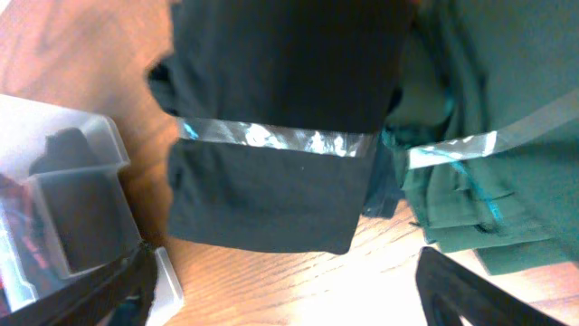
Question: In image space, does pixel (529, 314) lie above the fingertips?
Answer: No

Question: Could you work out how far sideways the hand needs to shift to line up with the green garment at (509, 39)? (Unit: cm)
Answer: Right: 10.8 centimetres

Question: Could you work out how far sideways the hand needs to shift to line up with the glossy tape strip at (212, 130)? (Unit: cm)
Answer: Left: 4.2 centimetres

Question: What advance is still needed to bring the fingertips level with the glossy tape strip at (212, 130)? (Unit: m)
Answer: 0.084 metres

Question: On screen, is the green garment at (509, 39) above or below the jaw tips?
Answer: Above

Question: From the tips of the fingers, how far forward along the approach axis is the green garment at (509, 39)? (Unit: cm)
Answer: 8.2 centimetres

